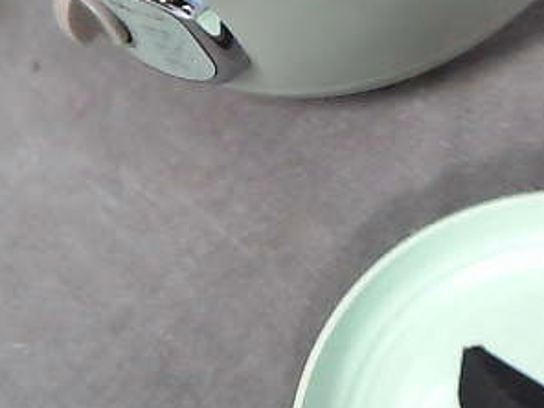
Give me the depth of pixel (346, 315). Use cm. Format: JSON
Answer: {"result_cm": 31.8}
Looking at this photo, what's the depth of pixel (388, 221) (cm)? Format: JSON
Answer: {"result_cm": 35.0}
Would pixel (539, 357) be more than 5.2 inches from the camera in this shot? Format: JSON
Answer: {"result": true}
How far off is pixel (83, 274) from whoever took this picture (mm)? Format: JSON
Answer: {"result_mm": 388}
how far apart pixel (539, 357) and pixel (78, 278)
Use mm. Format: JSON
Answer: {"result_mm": 203}
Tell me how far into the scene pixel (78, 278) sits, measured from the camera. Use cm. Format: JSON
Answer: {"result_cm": 38.8}
